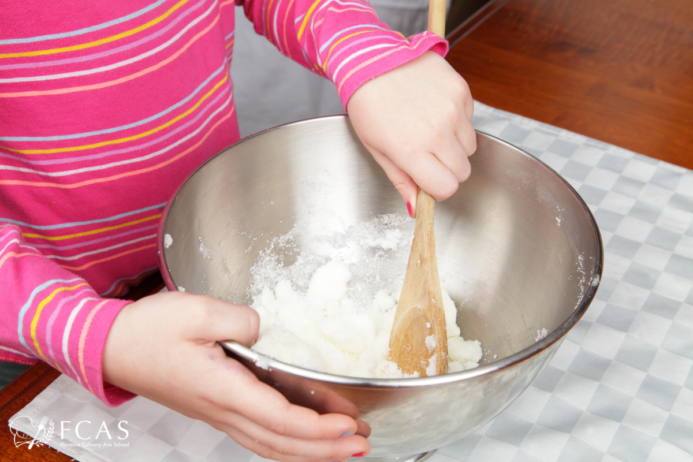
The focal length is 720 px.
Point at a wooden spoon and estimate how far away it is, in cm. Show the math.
Location: (421, 304)
Endpoints: (418, 375), (424, 192)
Size in the image = √((424 − 418)² + (375 − 192)²) = 183 px
Physical size ≈ 12.0 cm
Distance = focal length × physical size / size in the image = 720 × 12.0 / 183 = 47.2 cm
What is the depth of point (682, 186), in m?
0.625
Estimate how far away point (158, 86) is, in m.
0.522
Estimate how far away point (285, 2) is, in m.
0.584
